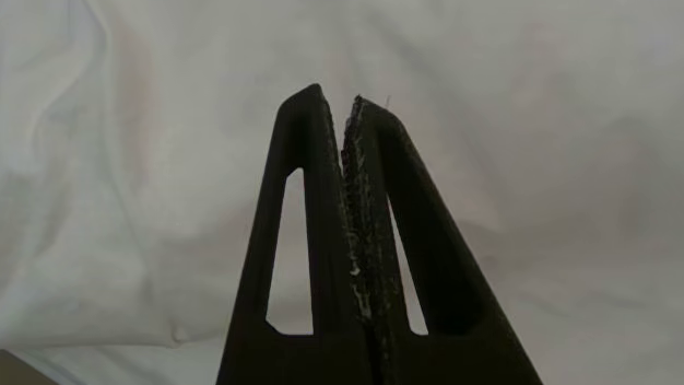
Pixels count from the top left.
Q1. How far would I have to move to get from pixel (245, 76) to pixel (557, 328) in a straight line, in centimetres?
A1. around 21.1 cm

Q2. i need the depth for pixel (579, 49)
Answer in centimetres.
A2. around 26.7 cm

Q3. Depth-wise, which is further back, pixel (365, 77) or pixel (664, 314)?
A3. pixel (664, 314)

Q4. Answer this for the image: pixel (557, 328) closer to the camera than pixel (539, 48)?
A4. nope

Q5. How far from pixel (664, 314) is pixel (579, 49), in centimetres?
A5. around 18.2 cm

